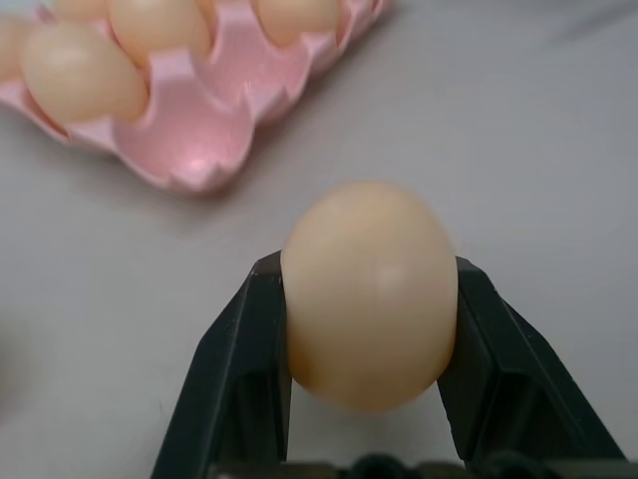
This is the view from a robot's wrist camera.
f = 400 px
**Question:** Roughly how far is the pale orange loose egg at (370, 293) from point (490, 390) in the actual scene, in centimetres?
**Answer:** 2.5 cm.

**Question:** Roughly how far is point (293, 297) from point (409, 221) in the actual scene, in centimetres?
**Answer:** 2.6 cm.

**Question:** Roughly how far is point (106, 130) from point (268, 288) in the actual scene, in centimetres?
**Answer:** 10.2 cm.

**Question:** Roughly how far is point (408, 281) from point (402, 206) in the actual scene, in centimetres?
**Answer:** 1.6 cm.

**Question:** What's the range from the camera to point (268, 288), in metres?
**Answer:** 0.075 m.

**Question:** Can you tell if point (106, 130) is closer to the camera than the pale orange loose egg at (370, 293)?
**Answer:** Nope.

